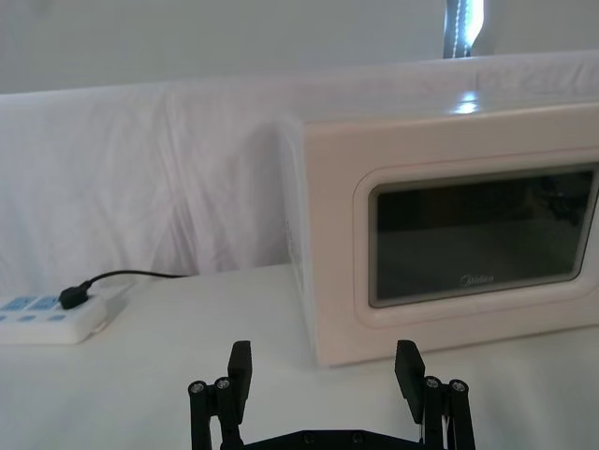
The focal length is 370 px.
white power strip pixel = <47, 320>
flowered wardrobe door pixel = Can't see any flowered wardrobe door.
